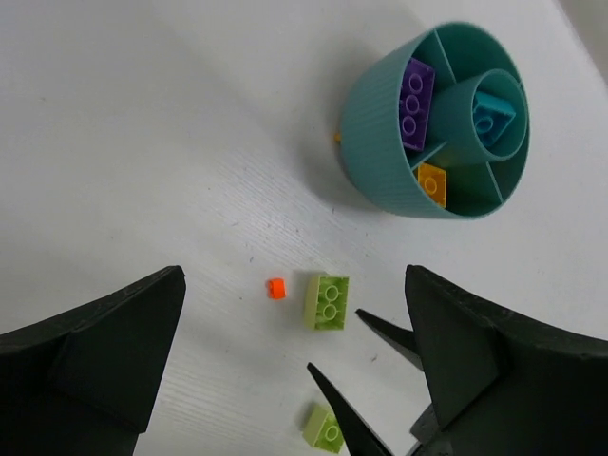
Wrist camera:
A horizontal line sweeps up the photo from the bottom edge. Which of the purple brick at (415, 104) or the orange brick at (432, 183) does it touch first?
The orange brick
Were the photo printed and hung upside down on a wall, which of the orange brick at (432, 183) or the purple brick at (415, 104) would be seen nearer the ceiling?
The orange brick
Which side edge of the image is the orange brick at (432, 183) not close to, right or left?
Left
